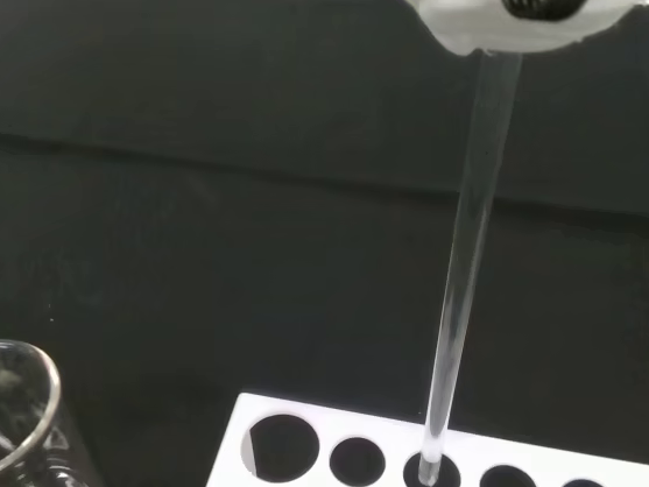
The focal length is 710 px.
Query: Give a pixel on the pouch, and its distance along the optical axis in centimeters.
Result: pouch not visible
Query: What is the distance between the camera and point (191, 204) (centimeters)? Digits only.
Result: 51.5
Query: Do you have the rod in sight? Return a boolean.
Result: true
